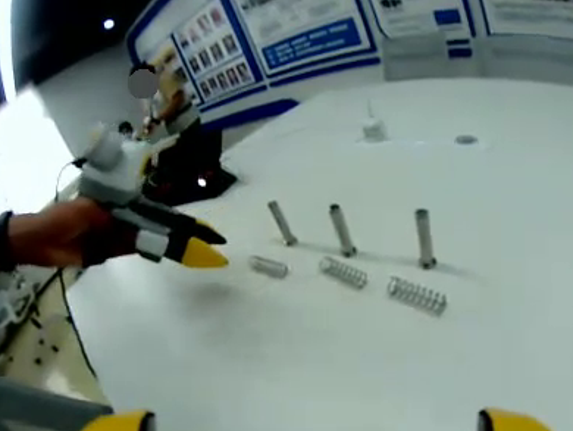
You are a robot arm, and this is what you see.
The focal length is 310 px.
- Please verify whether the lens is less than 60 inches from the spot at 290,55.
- No.
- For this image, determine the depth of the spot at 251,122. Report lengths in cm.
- 338.1 centimetres.
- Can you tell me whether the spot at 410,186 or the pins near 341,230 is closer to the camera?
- The pins near 341,230.
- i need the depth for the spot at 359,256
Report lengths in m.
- 0.306 metres.
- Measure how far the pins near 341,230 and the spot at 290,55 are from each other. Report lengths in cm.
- 266.6 centimetres.
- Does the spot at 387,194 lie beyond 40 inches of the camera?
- No.
